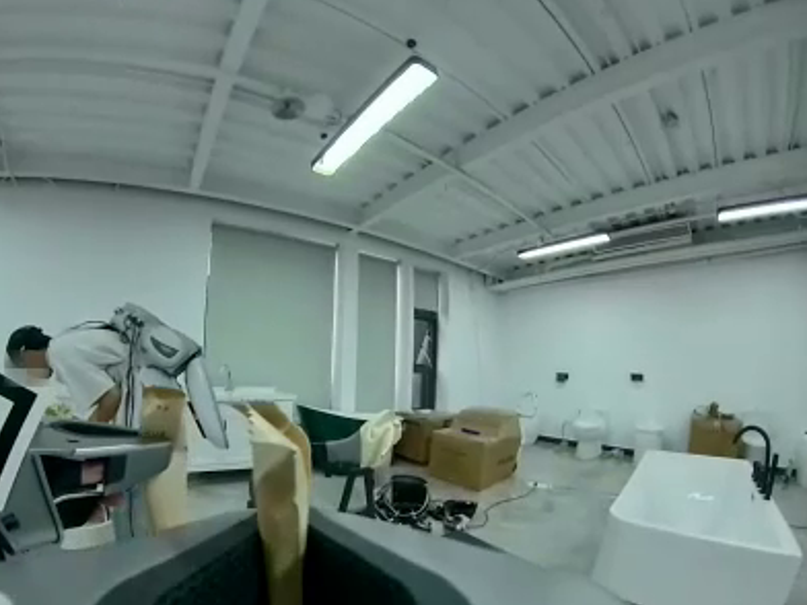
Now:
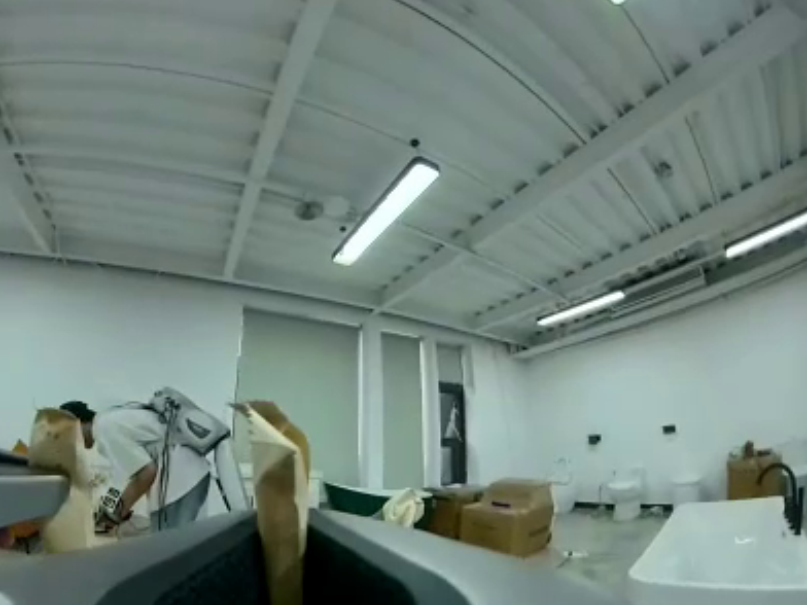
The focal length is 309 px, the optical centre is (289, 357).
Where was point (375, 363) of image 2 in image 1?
[351, 285]
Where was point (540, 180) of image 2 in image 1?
[541, 103]
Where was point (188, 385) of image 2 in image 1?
[151, 301]
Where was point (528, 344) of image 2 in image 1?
[504, 277]
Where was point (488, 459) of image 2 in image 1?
[458, 387]
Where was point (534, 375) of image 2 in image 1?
[508, 308]
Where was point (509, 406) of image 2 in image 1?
[481, 337]
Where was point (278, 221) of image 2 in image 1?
[252, 123]
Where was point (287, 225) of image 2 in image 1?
[261, 128]
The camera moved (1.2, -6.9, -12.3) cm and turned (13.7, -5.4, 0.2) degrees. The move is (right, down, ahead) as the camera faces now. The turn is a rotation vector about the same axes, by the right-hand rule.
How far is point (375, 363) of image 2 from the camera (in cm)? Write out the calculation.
In image 1: (351, 285)
Lens distortion: small
Without the rotation = (351, 285) rotated by (-13.7, 5.4, -0.2) degrees = (380, 359)
Shift in x = 380 − 375 = 5 px, too small to triangulate
Depth by eye ≈ 379.2 cm
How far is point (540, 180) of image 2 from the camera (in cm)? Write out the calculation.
In image 1: (541, 103)
Lens distortion: too large to triangulate
Depth by eye ≈ 169.7 cm
